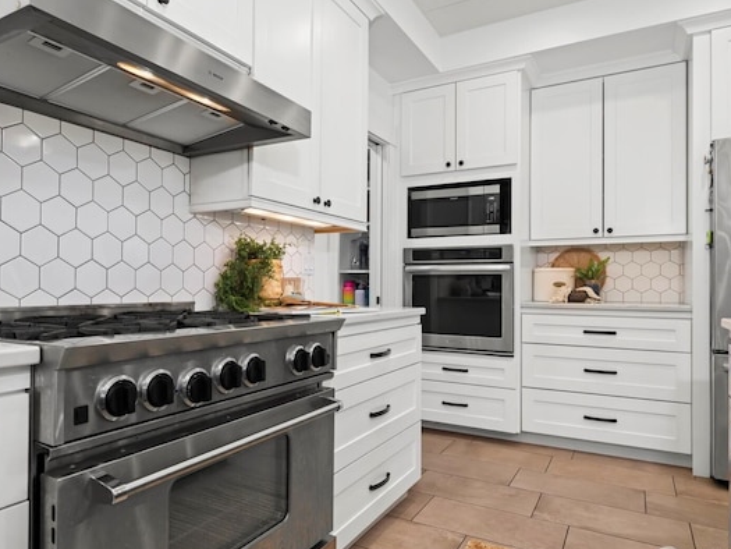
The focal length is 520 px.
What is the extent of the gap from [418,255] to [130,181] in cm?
228

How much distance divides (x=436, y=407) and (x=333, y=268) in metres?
1.27

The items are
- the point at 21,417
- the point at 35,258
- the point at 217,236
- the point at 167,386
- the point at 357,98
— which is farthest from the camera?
the point at 357,98

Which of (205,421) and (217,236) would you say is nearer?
(205,421)

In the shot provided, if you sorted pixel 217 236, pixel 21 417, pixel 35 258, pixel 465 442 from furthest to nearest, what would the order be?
1. pixel 465 442
2. pixel 217 236
3. pixel 35 258
4. pixel 21 417

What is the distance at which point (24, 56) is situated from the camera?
1.23 meters

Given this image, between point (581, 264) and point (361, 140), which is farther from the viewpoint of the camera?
point (581, 264)

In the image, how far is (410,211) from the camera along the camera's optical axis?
3795 millimetres

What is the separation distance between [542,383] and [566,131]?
5.74 feet

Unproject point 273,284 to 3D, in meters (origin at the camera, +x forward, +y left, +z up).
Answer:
(2.22, 0.40, -0.05)

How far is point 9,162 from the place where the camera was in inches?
56.2

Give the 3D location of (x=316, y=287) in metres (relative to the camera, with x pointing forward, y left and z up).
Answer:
(2.86, 0.27, -0.07)

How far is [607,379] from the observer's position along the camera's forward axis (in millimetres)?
3237

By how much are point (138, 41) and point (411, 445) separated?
77.4 inches

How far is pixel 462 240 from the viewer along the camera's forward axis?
11.7ft

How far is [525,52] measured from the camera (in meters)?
3.41

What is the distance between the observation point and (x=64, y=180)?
1.57 metres

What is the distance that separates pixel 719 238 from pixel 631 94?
124cm

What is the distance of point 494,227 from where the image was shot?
3496 millimetres

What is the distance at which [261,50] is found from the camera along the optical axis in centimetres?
189

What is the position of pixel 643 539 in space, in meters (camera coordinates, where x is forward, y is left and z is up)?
(2.17, -1.14, -1.09)

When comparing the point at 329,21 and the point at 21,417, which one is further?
the point at 329,21

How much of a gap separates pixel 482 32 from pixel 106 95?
9.12 feet
